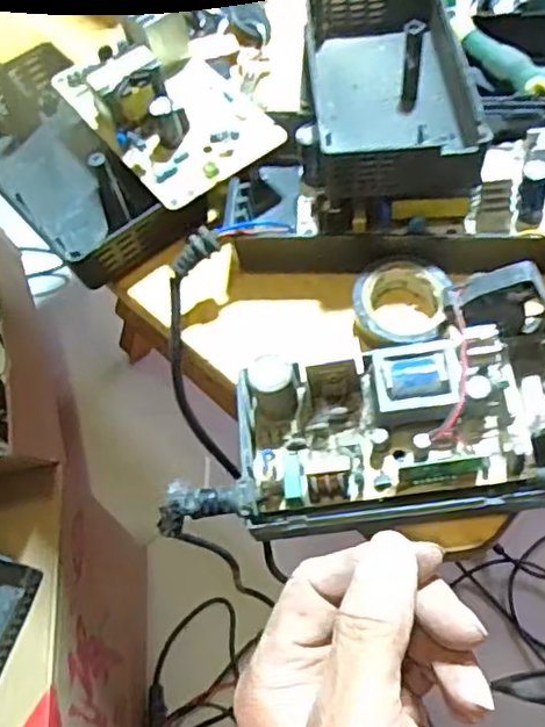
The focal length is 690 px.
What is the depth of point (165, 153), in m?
0.32
